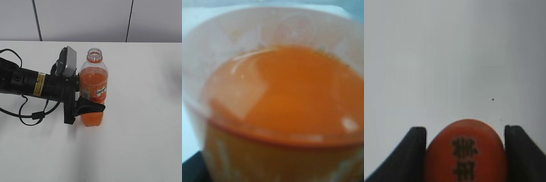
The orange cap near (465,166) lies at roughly 9.8cm from the camera.
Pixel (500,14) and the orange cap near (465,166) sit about 15.8cm from each other.
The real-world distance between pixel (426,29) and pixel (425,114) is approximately 6.4cm.
